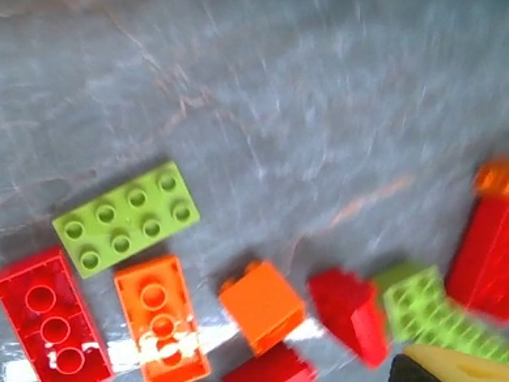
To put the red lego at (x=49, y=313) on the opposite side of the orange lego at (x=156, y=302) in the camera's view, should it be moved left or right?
right

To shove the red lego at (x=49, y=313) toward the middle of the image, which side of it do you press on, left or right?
left

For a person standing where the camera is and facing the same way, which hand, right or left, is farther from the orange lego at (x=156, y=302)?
right

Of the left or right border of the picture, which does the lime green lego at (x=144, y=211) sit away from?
right

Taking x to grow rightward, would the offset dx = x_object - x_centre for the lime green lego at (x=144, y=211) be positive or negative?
negative

